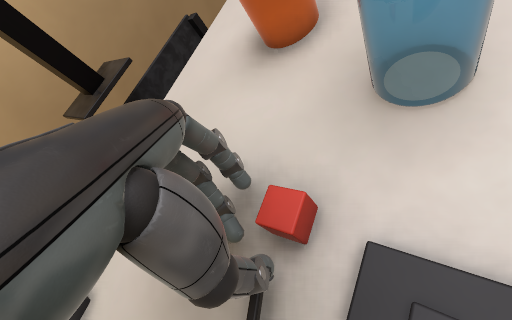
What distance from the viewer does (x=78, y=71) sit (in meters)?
0.557

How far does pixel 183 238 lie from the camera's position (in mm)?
87

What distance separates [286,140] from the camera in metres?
0.256

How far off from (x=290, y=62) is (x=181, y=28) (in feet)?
2.011

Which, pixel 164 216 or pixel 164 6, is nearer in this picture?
pixel 164 216

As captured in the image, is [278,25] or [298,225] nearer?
[298,225]

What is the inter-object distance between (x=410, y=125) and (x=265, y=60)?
209 mm

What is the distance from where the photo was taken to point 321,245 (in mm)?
190

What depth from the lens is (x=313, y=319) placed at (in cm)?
17.0

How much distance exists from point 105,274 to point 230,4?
49.6cm

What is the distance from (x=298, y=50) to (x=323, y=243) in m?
0.240

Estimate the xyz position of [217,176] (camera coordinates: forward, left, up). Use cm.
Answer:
(27.9, 4.3, -1.8)

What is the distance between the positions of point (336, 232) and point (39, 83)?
1.491 m

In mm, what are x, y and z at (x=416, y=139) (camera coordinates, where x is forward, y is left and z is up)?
(195, -125, 16)

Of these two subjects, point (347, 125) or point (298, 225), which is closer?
point (298, 225)

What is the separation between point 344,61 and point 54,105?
1432mm

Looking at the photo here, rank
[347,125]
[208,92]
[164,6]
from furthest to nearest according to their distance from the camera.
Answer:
[164,6], [208,92], [347,125]

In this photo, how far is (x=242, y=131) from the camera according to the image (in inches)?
11.61

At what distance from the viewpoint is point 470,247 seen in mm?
149

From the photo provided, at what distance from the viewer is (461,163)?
17.2cm

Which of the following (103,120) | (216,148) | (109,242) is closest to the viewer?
(109,242)

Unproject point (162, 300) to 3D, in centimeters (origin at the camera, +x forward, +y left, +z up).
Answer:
(23.4, 8.8, -13.2)

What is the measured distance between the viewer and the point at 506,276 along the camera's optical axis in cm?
13.6
